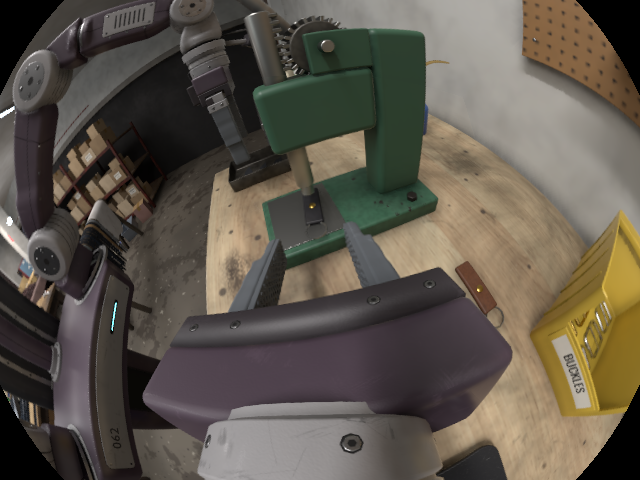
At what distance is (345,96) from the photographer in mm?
163

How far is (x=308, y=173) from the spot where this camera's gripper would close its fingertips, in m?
0.091

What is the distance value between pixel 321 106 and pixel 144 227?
118.63 inches

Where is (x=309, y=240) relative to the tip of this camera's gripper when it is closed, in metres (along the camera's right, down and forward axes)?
(-0.008, -0.002, 0.068)

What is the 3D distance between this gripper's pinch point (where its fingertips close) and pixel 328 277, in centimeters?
8.1

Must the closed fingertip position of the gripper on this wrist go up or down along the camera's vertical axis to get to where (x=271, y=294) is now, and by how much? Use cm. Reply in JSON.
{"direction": "down", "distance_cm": 3.1}

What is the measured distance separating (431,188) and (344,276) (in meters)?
0.213

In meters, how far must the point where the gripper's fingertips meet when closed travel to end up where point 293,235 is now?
0.083

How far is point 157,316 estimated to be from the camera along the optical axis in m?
1.274

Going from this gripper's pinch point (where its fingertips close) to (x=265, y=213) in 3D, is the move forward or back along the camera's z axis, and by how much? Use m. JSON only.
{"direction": "forward", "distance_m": 0.117}

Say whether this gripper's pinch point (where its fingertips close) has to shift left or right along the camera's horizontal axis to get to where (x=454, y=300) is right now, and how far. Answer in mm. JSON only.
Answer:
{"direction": "right", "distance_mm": 46}

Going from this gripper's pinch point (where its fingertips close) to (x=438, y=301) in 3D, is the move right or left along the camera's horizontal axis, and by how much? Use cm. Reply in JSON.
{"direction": "right", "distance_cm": 4.2}

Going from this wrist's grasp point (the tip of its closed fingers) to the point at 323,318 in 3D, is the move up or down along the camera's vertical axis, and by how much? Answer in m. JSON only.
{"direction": "down", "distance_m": 0.022}

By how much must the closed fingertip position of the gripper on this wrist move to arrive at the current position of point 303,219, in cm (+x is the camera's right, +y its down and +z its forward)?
(-1.7, -3.0, 9.1)

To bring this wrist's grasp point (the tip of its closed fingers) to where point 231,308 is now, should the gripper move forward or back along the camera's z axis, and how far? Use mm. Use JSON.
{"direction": "back", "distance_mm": 88}

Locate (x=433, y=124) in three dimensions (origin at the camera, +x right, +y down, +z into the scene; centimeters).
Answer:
(31.0, -31.5, 46.0)

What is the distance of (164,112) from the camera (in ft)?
7.308

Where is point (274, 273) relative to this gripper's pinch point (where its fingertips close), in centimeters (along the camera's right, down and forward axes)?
(-2.7, 2.0, -4.2)

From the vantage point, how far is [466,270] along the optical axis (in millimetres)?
211

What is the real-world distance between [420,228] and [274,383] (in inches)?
10.88
